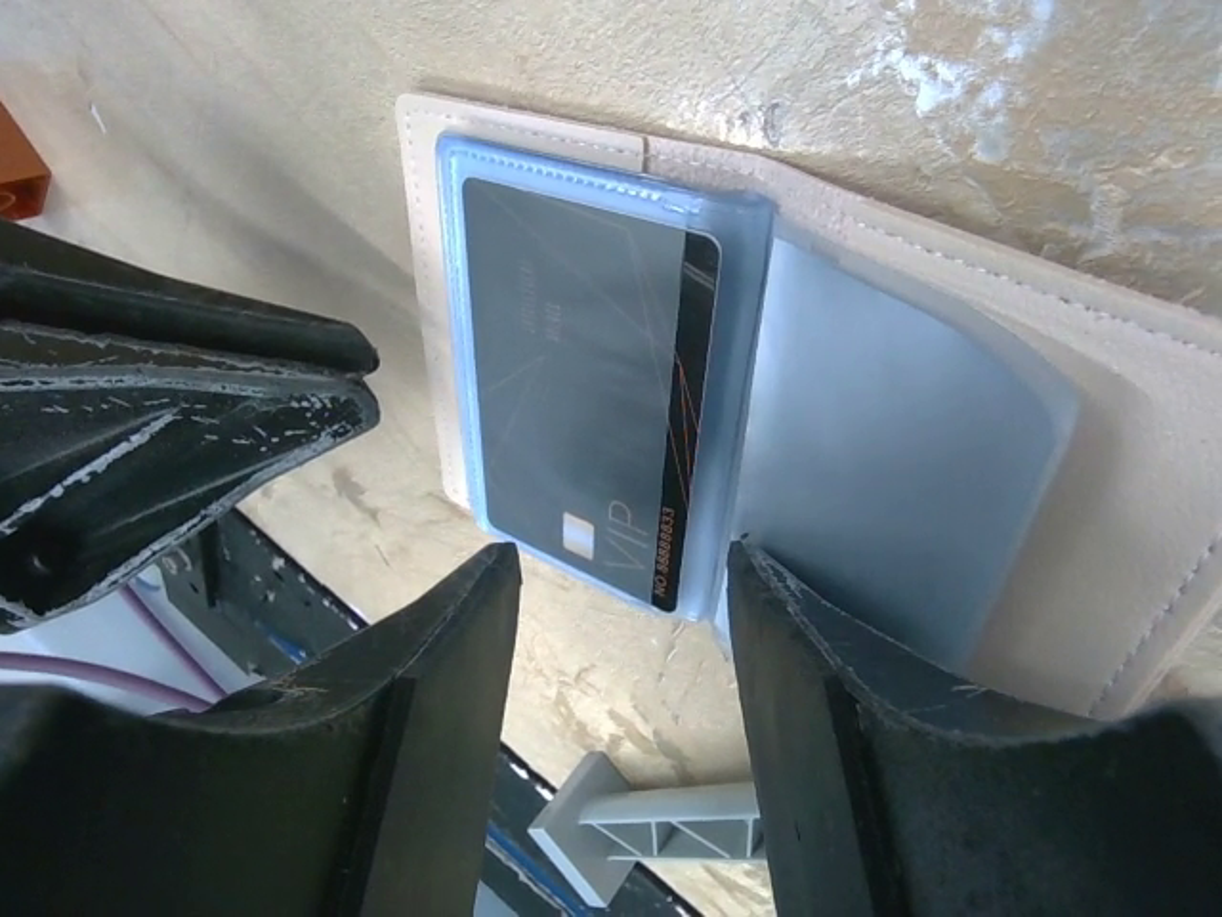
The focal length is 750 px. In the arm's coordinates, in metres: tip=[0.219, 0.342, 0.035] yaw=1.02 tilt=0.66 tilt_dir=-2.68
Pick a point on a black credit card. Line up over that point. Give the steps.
Black credit card: at (592, 300)
Going straight down, the gripper lands at: (648, 533)
Gap right in the picture ~ -0.012 m
Gap up in the picture ~ 0.048 m
Picture right, in the arm's axes = (cos(yaw), sin(yaw)) = (cos(1.02), sin(1.02)) = (0.523, 0.852)
Picture up, in the arm's axes = (-sin(yaw), cos(yaw)) = (-0.852, 0.523)
Move = gap right * picture right + gap up * picture up = -0.012 * (0.523, 0.852) + 0.048 * (-0.852, 0.523) = (-0.047, 0.015) m
Goal = tip + move = (0.219, 0.342) + (-0.047, 0.015) = (0.172, 0.357) m
Length of the move = sqrt((-0.047)**2 + 0.015**2) = 0.049 m
Lined up before the move (within 0.02 m)? 0.049 >= 0.02, so no
